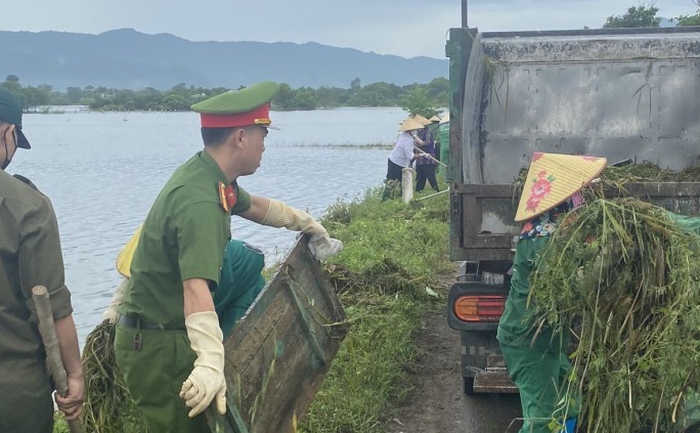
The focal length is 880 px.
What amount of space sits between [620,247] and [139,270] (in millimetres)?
1944

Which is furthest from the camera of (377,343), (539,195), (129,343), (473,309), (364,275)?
(364,275)

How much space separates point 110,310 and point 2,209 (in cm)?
125

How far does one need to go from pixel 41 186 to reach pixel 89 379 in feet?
62.7

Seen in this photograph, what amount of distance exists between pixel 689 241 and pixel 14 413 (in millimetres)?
2719

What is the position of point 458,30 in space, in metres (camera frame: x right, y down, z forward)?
(0.73, -1.25, 5.98)

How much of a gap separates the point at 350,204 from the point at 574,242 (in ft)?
43.3

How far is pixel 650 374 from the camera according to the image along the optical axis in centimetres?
345

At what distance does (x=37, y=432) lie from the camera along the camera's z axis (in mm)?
3130

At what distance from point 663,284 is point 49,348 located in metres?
2.37

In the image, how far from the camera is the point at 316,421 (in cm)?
513

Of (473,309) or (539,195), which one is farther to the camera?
(473,309)

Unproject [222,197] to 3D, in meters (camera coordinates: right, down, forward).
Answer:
(-0.48, -0.07, 3.32)

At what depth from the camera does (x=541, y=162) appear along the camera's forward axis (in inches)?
163

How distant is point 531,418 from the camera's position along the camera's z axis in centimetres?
396

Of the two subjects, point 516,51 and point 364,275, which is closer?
point 516,51

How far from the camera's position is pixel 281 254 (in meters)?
11.5

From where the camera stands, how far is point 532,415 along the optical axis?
397 centimetres

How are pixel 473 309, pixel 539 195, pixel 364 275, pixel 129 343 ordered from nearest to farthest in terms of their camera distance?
1. pixel 129 343
2. pixel 539 195
3. pixel 473 309
4. pixel 364 275

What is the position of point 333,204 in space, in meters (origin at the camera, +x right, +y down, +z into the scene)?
(-0.34, -0.24, 17.85)

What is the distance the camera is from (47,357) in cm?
308

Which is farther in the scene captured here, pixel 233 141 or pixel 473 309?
pixel 473 309

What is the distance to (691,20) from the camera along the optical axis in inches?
788
